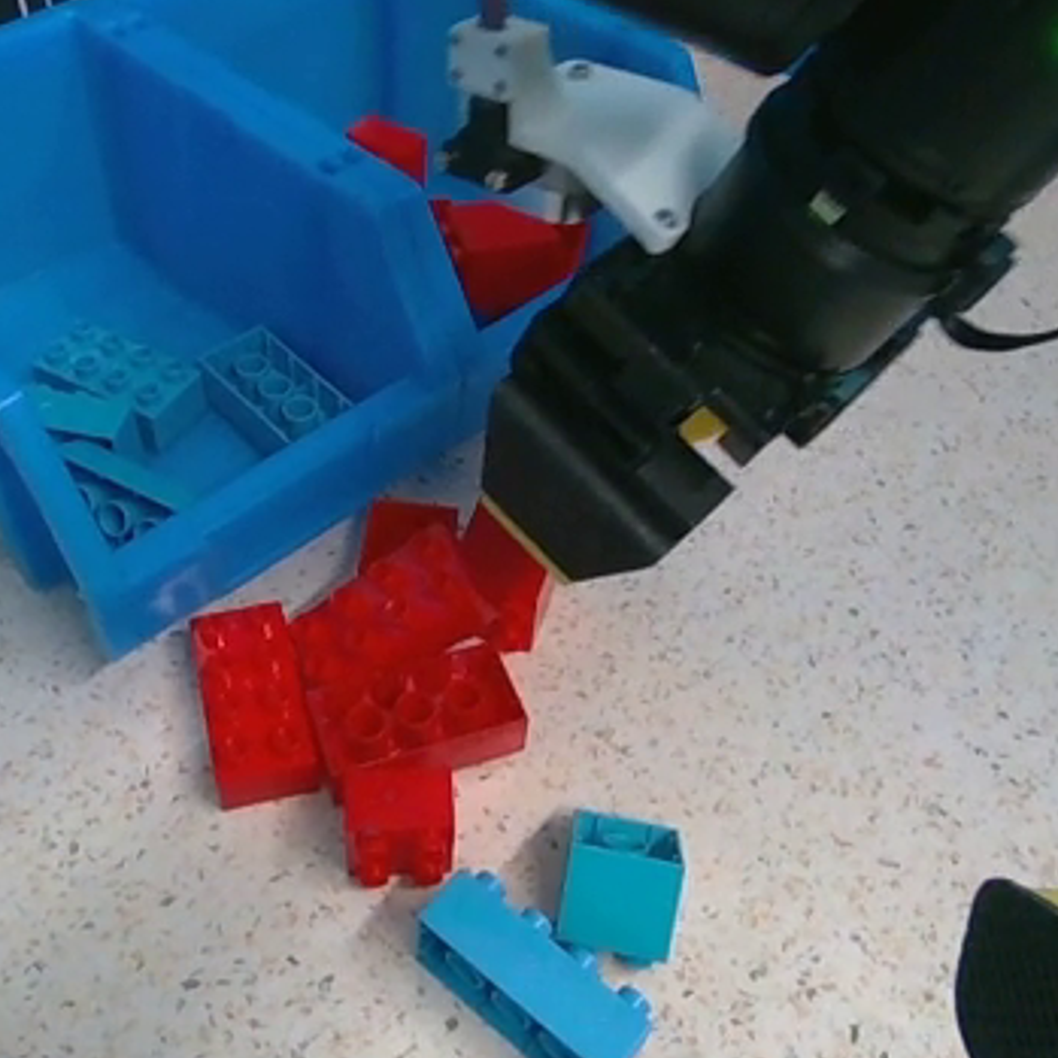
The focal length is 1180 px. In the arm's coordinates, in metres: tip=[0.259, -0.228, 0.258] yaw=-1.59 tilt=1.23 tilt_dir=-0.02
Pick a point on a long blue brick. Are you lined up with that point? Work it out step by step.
Long blue brick: at (538, 986)
Where the gripper would land if lowered straight down: below the image
Gap right in the image ≈ 0.035 m
Gap up in the image ≈ 0.080 m
Image right, in the arm's axes = (cos(yaw), sin(yaw)) = (cos(-1.59), sin(-1.59)) = (-0.019, -1.000)
Image up, in the arm's axes = (-sin(yaw), cos(yaw)) = (1.000, -0.019)
Move = gap right · image right + gap up · image up = 0.035 · (-0.019, -1.000) + 0.080 · (1.000, -0.019) = (0.079, -0.037) m
New position = tip + move = (0.259, -0.228) + (0.079, -0.037) = (0.338, -0.265) m
Distance to move = √(0.079² + (-0.037)²) = 0.087 m
Lined up (within 0.02 m)? 0.087 ≥ 0.02, so no
